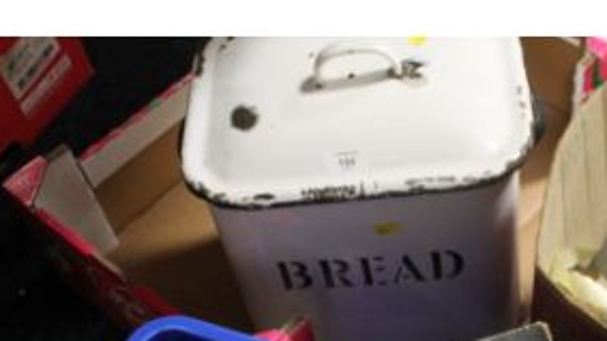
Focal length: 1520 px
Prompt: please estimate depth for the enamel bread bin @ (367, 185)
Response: Roughly 5 feet.

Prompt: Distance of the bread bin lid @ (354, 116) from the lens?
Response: Roughly 5 feet.

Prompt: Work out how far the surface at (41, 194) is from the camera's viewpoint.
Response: Roughly 5 feet.

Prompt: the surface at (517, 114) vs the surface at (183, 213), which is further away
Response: The surface at (183, 213).

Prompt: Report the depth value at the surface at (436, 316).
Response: Roughly 5 feet.

